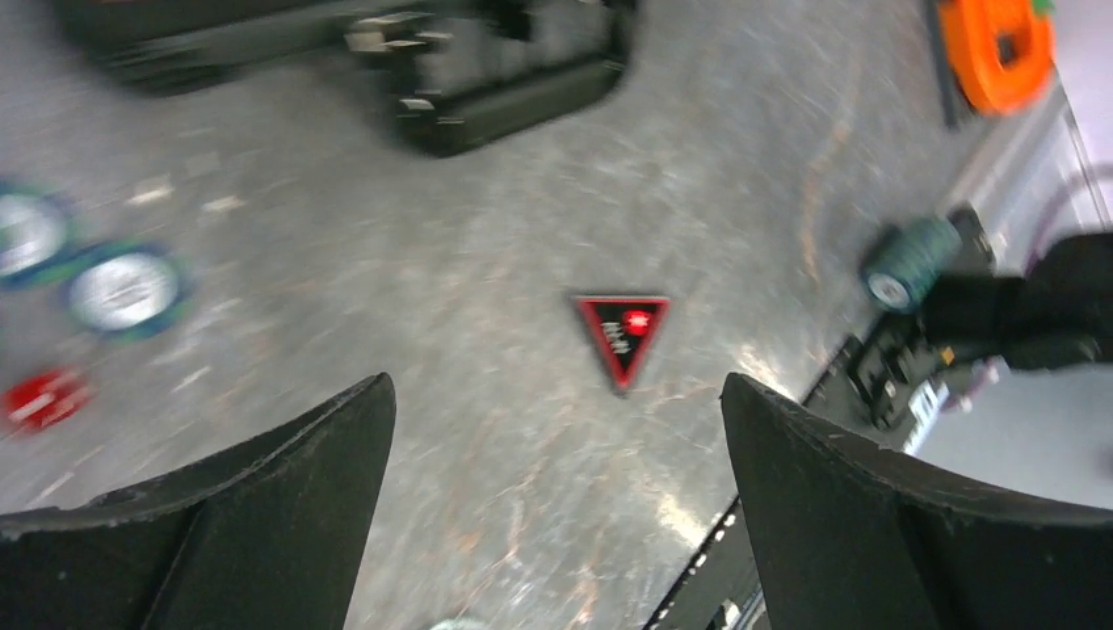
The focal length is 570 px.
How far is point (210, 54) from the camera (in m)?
0.199
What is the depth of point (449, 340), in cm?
28.7
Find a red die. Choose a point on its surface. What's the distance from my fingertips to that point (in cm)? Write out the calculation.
Where the fingertips would meet: pixel (558, 387), depth ~ 14.9 cm
Red die: pixel (46, 394), depth ~ 21.0 cm
Forward = object depth - fingertip depth = 21.0 - 14.9 = 6.1 cm
Right of the fingertips ~ -19.2 cm
Down from the fingertips ~ 1.0 cm
Total distance = sqrt(forward**2 + right**2 + down**2) = sqrt(6.1**2 + (-19.2)**2 + 1.0**2) = 20.2 cm
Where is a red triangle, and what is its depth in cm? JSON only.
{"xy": [621, 335], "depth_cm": 32.6}
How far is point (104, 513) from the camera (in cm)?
6.4
